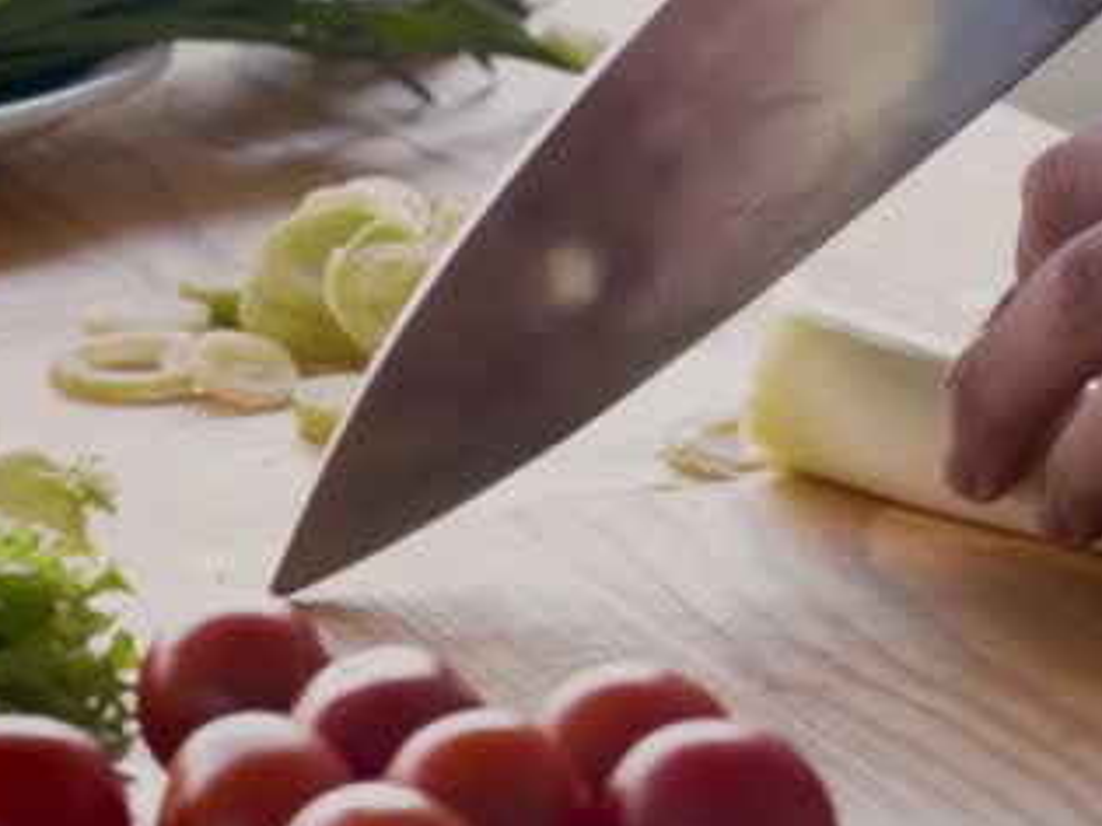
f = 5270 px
Work out which of the sliced leek ring near (127, 369) and point (369, 29) is closer to the camera.

The sliced leek ring near (127, 369)

camera to point (449, 575) distance pls
I need it in centimeters.

83.1 cm

Figure out whether point (134, 281) or point (669, 103) is nearer the camera.

Point (669, 103)

